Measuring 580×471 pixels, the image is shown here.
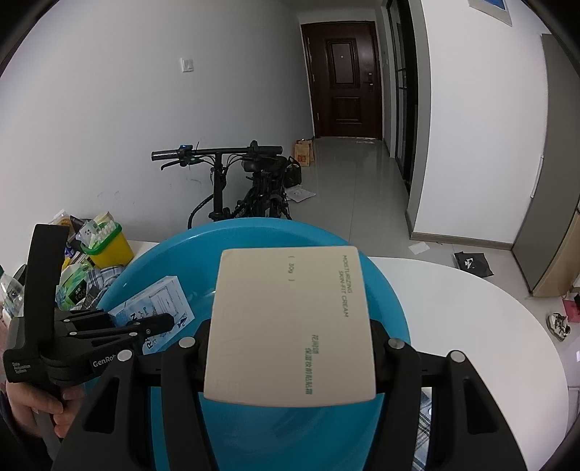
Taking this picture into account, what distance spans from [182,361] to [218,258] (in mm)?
255

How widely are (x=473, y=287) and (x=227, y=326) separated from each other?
14.86 inches

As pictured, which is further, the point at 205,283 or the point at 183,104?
the point at 183,104

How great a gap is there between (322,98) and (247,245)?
12.637ft

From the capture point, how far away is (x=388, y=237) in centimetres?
148.8

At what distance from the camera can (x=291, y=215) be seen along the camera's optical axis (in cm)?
183.6

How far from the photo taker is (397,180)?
2142mm

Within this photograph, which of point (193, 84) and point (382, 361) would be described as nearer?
point (382, 361)

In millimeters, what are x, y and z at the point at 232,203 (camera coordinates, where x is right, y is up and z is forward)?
(-398, 276, 1539)

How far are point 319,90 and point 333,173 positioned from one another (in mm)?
1917

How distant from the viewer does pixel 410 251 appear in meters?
1.351

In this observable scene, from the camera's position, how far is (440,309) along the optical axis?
10.02 inches

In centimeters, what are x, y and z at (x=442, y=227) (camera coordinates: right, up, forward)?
(107.2, 10.2, 129.5)

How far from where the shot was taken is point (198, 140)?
110.1 centimetres

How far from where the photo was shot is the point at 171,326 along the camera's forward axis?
18.9cm

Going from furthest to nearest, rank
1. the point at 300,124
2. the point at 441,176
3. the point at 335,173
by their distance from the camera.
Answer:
the point at 300,124 → the point at 335,173 → the point at 441,176

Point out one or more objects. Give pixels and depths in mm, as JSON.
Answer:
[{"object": "beige cream box", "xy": [290, 326], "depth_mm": 79}, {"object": "counter", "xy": [471, 326], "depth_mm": 219}]

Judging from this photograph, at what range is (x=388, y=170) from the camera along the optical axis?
2368mm
